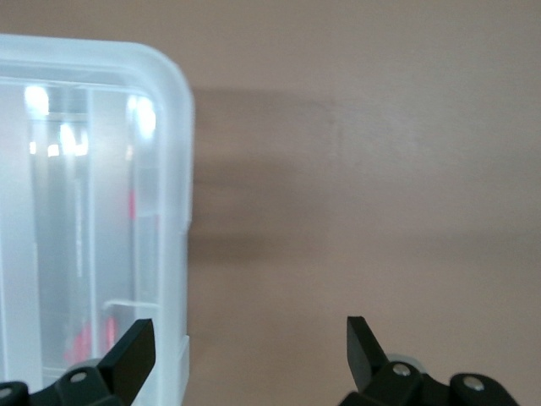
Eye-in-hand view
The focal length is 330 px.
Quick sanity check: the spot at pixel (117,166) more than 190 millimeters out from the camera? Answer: Yes.
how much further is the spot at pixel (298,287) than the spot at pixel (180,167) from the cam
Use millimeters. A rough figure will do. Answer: 177 millimeters.
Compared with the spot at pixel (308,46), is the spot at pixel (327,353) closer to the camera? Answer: No.
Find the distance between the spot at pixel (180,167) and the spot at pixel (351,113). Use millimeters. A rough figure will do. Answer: 216 millimeters.
